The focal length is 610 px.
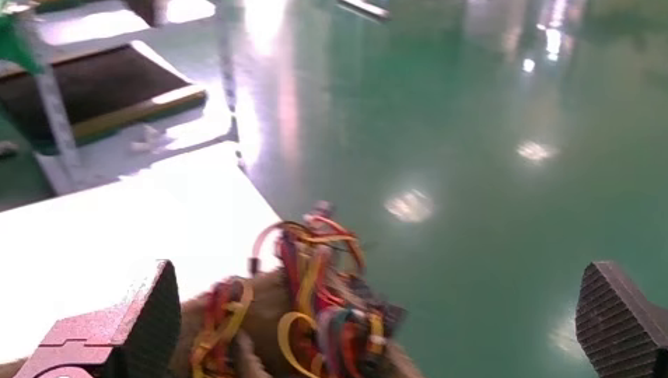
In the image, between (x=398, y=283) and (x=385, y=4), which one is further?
(x=385, y=4)

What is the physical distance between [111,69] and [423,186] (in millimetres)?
1165

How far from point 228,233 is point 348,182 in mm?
1318

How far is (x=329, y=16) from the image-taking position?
3.819 m

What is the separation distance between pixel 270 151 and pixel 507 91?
1212 millimetres

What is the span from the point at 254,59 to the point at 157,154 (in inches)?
63.92

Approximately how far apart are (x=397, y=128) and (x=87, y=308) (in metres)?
1.950

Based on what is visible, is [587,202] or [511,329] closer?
[511,329]

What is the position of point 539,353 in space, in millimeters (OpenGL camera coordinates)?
(557, -445, -1614)

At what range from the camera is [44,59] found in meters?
1.472

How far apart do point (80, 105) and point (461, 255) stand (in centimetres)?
126.1

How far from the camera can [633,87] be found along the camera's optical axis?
298.0 cm

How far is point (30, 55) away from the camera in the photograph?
4.667 feet

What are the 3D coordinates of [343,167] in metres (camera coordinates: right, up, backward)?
(0.039, 0.081, -2.409)

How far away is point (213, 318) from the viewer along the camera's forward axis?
449mm

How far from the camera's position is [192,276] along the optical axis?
92.3 cm

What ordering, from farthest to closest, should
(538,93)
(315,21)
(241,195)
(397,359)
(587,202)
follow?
(315,21), (538,93), (587,202), (241,195), (397,359)

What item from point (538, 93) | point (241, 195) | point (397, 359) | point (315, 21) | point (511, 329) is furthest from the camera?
point (315, 21)

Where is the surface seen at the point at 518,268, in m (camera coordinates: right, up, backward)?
(0.581, -0.250, -1.904)

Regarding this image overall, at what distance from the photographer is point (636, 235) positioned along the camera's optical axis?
2.027 metres

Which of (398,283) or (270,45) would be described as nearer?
(398,283)

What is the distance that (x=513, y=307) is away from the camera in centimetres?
175.6

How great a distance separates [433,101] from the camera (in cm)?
286.3
